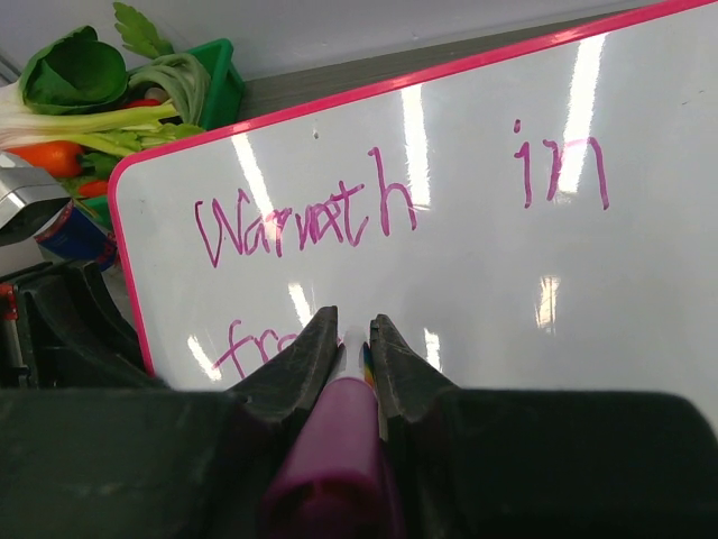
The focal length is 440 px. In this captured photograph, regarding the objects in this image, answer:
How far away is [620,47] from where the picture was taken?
18.5 cm

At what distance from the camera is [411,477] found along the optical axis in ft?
0.181

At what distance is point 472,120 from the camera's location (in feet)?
0.675

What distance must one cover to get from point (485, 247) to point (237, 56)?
1.805 feet

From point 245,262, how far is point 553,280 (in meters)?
0.162

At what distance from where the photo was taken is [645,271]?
19.0cm

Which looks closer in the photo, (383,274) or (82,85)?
(383,274)

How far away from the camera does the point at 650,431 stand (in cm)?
3.2

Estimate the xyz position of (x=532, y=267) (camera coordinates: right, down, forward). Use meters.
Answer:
(0.080, -0.001, 0.205)

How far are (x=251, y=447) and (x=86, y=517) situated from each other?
0.063 feet

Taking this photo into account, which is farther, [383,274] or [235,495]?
[383,274]

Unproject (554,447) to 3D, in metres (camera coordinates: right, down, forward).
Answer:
(0.014, 0.013, 0.031)

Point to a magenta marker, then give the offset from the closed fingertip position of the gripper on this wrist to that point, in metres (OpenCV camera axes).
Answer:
(337, 448), offset (-0.001, 0.009, -0.084)

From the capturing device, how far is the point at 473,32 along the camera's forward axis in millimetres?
512

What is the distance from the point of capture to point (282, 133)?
0.766ft

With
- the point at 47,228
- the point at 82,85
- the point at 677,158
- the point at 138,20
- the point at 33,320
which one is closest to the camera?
the point at 677,158

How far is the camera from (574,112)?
193 mm

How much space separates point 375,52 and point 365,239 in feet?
1.355
